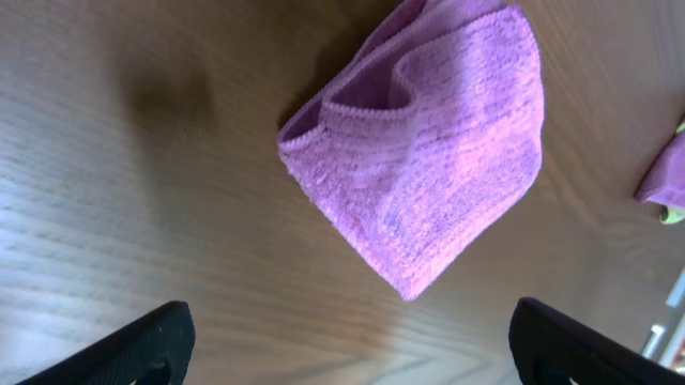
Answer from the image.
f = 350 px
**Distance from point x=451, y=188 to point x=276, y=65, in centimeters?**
Approx. 12 cm

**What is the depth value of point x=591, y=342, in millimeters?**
Approx. 64 mm

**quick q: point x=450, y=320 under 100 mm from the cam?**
No

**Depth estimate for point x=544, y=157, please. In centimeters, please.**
Approx. 30 cm

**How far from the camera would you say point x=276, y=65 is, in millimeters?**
Approx. 159 mm

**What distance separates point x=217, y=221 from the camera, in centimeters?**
Approx. 17 cm

